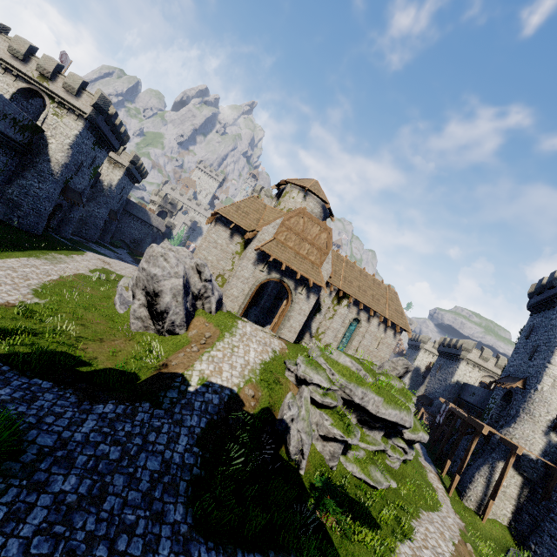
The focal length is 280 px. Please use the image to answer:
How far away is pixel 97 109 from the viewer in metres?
30.4

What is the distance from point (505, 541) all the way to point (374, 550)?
16.3m

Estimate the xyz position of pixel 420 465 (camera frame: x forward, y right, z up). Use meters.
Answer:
(23.55, 12.03, -15.78)

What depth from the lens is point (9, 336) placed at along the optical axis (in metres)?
11.2

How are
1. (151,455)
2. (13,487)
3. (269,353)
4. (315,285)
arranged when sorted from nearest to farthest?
(13,487) < (151,455) < (269,353) < (315,285)

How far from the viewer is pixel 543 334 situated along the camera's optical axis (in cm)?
2634

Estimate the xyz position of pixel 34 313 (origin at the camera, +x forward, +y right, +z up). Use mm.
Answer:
(13758, -12060, -1741)

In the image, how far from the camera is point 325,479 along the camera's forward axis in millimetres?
11102

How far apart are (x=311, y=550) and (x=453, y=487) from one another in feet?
64.5

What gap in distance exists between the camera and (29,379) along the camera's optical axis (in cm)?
931

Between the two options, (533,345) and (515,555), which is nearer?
(515,555)

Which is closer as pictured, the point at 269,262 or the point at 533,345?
the point at 269,262

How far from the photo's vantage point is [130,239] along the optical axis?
67.2m

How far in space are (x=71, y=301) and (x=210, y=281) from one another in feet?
28.0

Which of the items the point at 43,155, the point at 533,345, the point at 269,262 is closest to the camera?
the point at 269,262

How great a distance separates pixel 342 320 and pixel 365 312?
8.95ft

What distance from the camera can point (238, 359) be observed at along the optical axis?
46.7 feet

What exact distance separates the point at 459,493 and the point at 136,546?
27.2 m

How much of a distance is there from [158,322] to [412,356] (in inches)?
2745

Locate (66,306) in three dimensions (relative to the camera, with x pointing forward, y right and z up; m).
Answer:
(15.55, -11.83, -1.58)

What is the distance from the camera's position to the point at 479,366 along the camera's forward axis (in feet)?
153

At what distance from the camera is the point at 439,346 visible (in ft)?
187

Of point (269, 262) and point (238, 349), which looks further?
point (269, 262)
